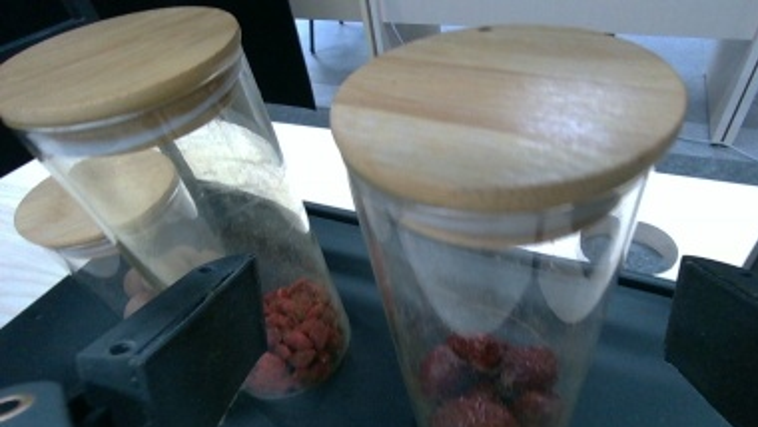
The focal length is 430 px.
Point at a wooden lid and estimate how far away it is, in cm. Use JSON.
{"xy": [503, 118], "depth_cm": 7.7}
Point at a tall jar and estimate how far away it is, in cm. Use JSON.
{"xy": [132, 110], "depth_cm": 10.5}
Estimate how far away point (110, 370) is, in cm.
5.7
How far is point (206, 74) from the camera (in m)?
0.114
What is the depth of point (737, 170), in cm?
132.0
